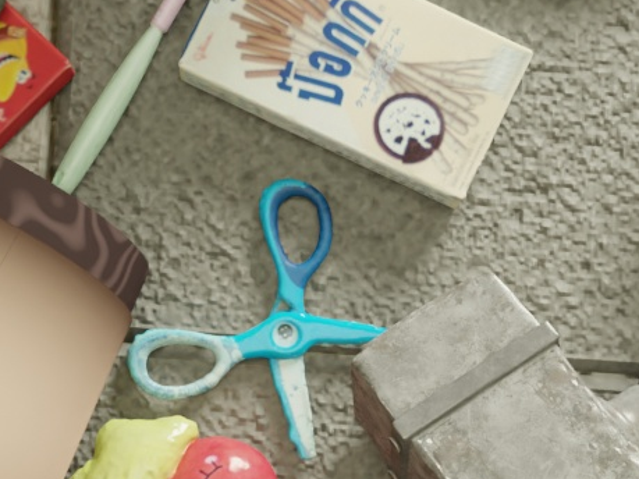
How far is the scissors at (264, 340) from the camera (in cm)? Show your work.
Opposite edges: (300, 179), (178, 401)
Real size across the view ≈ 11.9 cm
Size in pixels = √((300 - 178)² + (401 - 179)²) = 253 px
Focal length ≈ 1280 px
Distance from the camera = focal length × real size / size in pixels = 1280 × 11.9 / 253 = 60.2 cm
